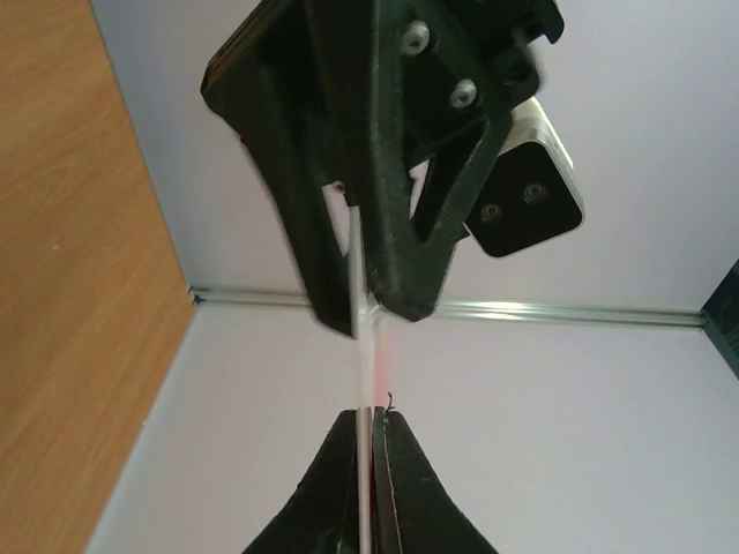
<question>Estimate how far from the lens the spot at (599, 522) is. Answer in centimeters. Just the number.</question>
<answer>57.4</answer>
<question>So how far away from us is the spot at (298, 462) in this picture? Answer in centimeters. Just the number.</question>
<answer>64.7</answer>
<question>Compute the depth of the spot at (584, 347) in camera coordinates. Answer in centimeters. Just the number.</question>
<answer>78.6</answer>
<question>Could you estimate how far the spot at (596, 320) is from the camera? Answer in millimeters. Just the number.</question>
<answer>828</answer>
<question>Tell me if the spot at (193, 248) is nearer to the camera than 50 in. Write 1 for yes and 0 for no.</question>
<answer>1</answer>
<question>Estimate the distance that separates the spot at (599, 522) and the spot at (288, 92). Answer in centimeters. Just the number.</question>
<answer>66.5</answer>
